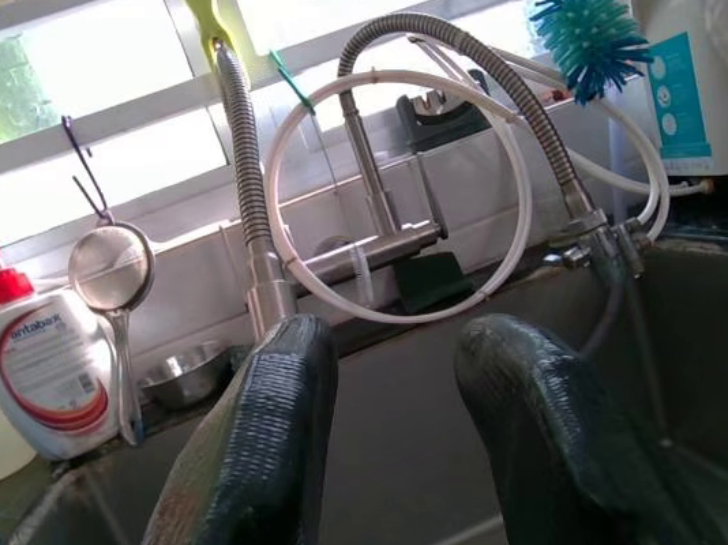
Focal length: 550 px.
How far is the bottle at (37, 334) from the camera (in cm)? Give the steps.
True size ≈ 16.0 cm
Opposite edges: (9, 267), (86, 451)
Size in the image = √((86 − 9)² + (451 − 267)²) = 199 px
Distance from the camera = focal length × true size / size in the image = 550 × 16.0 / 199 = 44.2 cm
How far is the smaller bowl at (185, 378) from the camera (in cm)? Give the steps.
True size ≈ 7.6 cm
Opposite edges: (144, 395), (229, 361)
Size in the image = √((229 − 144)² + (395 − 361)²) = 92 px
Distance from the camera = focal length × true size / size in the image = 550 × 7.6 / 92 = 45.4 cm
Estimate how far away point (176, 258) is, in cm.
49.7
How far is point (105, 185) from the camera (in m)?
0.56
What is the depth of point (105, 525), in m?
0.45
